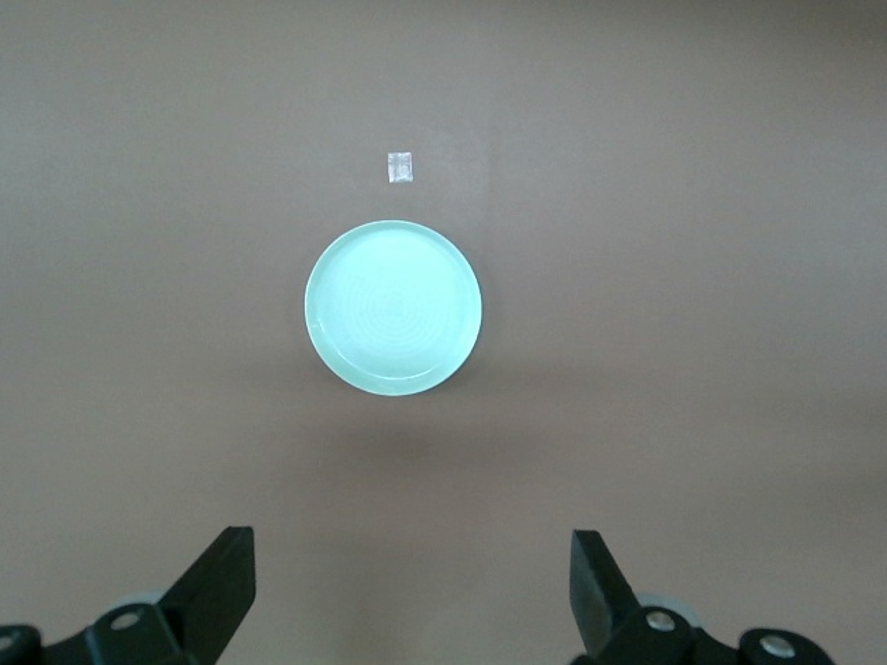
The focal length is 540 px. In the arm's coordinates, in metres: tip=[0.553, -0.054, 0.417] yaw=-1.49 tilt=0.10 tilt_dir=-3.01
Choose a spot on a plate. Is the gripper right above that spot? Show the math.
Plate: at (392, 291)
Spot straight below the gripper: (436, 322)
Offset right in the picture ≈ -0.045 m
Offset up in the picture ≈ 0.034 m
Picture right, in the arm's axes = (cos(yaw), sin(yaw)) = (cos(-1.49), sin(-1.49)) = (0.081, -0.997)
Picture up, in the arm's axes = (-sin(yaw), cos(yaw)) = (0.997, 0.081)
Move = offset right * picture right + offset up * picture up = -0.045 * (0.081, -0.997) + 0.034 * (0.997, 0.081) = (0.030, 0.048) m
Target = tip + move = (0.553, -0.054) + (0.030, 0.048) = (0.583, -0.006) m
Distance to move = sqrt(0.030^2 + 0.048^2) = 0.057 m
Lined up (within 0.02 m)? 0.057 >= 0.02, so no
